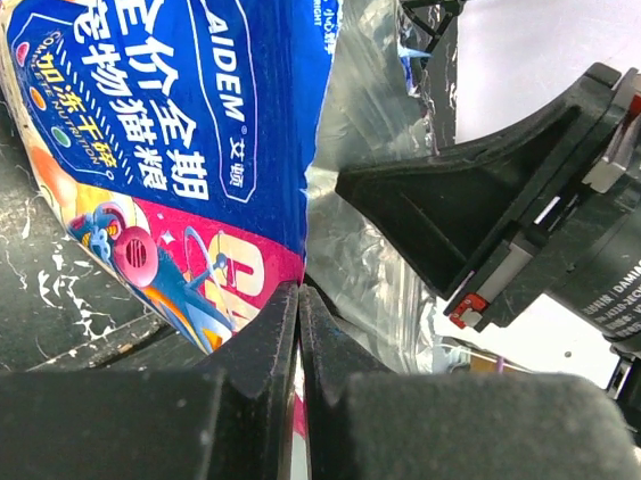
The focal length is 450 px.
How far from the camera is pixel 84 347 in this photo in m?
0.41

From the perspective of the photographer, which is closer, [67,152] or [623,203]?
[623,203]

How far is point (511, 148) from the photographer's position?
0.16 m

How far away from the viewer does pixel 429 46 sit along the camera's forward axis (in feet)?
1.89

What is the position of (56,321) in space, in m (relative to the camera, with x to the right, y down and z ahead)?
(-0.237, 0.073, 0.388)

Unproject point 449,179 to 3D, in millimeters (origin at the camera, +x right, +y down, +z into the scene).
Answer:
(53, -25, 186)

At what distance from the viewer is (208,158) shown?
0.579 feet

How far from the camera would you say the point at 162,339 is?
0.47 m

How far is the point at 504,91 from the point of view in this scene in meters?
0.67

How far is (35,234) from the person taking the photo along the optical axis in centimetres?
35.9

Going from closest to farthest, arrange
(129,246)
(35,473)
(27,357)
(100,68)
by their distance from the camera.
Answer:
(35,473), (100,68), (129,246), (27,357)

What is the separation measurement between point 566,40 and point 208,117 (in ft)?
1.94

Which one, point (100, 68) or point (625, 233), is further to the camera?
point (100, 68)

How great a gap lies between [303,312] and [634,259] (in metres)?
0.11

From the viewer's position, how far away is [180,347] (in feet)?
1.61

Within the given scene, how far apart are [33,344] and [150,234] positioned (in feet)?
0.82

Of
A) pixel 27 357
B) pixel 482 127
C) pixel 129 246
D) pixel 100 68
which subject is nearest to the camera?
pixel 100 68

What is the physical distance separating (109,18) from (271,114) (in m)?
0.09

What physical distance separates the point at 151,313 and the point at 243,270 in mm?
316

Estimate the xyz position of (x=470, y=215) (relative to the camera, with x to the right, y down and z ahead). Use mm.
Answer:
(62, -10, 187)

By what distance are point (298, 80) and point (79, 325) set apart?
371 mm

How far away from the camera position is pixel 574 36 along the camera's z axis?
1.892ft

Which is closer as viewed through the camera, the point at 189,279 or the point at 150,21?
the point at 150,21
